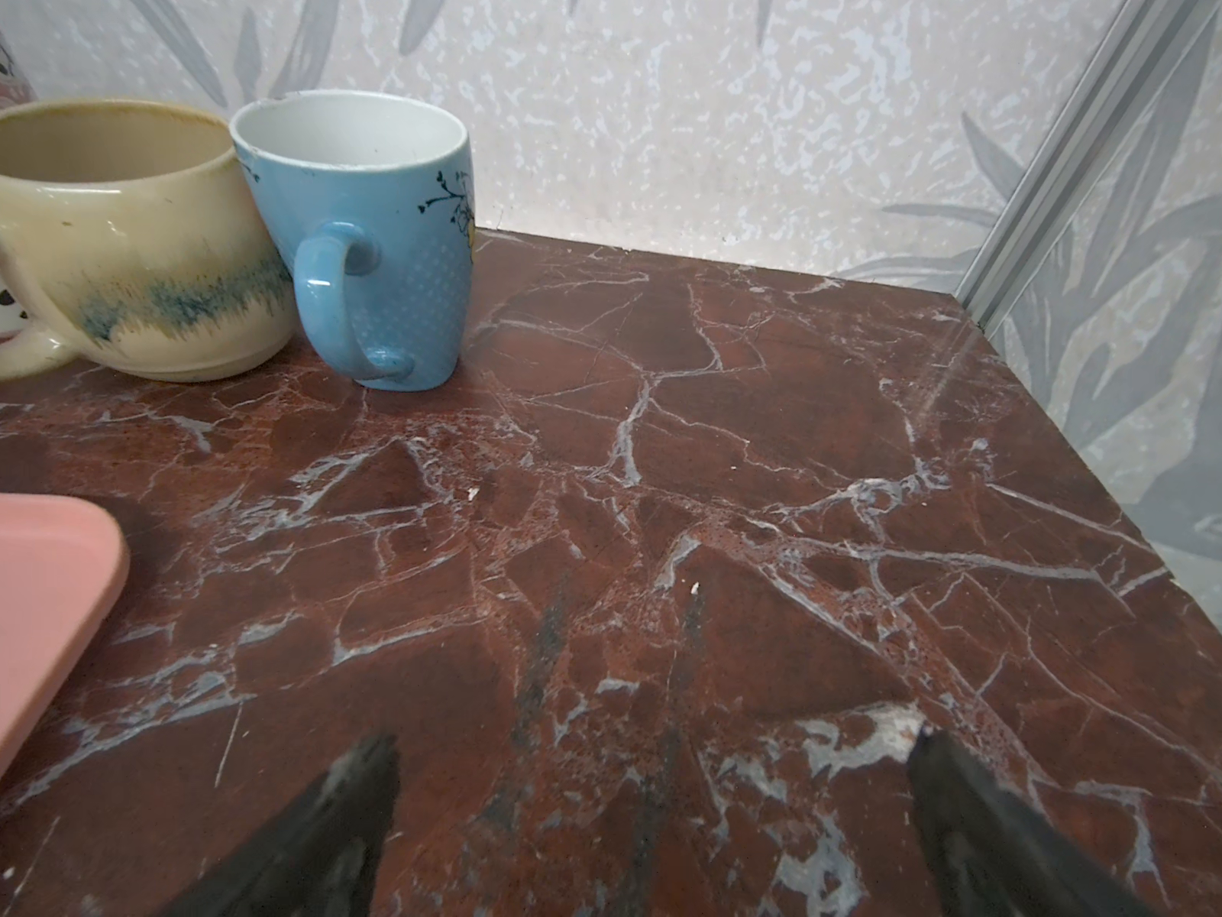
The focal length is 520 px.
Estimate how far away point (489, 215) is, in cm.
41.3
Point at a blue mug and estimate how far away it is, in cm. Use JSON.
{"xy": [378, 247], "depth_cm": 19.4}
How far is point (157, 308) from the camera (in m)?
0.195
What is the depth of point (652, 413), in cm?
27.6
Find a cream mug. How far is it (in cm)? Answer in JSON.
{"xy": [124, 238], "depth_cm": 18.1}
